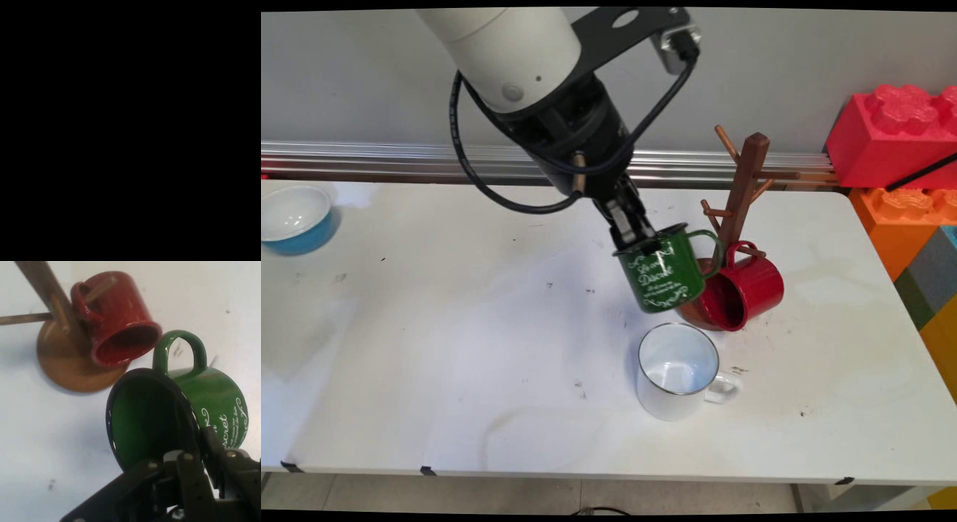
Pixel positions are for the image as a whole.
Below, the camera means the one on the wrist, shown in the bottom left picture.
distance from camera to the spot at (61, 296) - 32.2 cm
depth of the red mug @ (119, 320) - 37.8 cm
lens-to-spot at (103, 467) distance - 46.9 cm
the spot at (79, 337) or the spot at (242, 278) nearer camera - The spot at (79, 337)
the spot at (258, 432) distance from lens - 46.6 cm
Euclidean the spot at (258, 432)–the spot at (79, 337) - 28.2 cm
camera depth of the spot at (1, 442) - 48.4 cm
